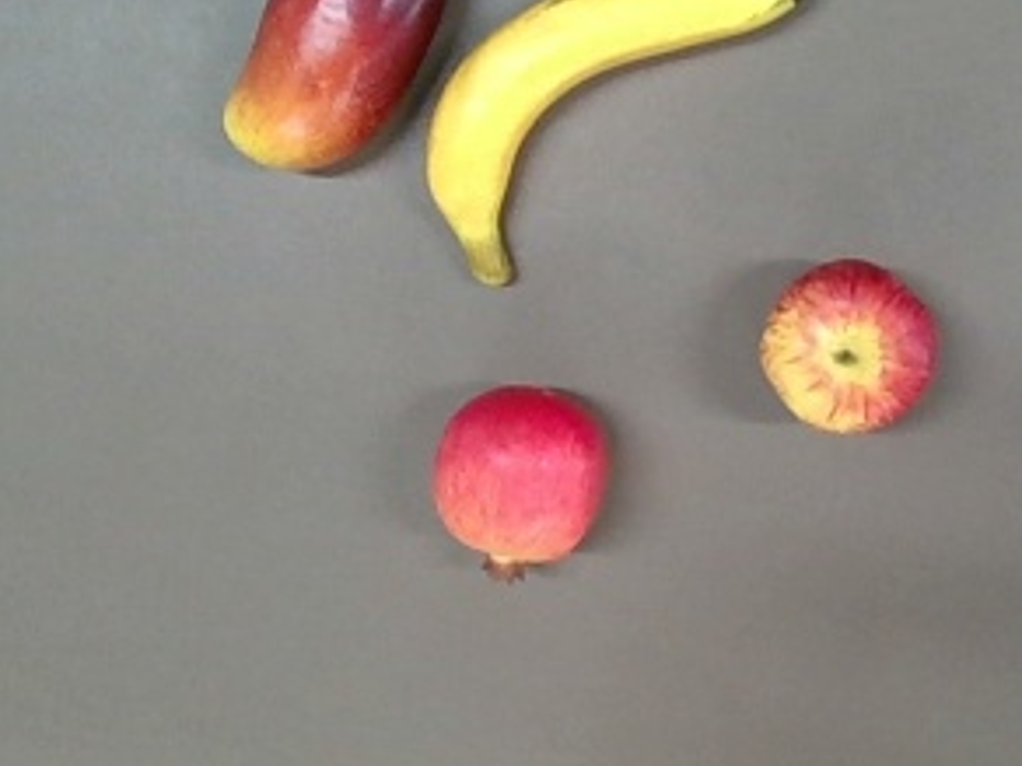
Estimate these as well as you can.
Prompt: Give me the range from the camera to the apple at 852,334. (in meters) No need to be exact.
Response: 0.56 m

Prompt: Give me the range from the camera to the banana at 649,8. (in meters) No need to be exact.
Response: 0.57 m

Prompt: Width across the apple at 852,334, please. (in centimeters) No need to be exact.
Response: 7 cm

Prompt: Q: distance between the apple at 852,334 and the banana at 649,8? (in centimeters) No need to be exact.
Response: 16 cm

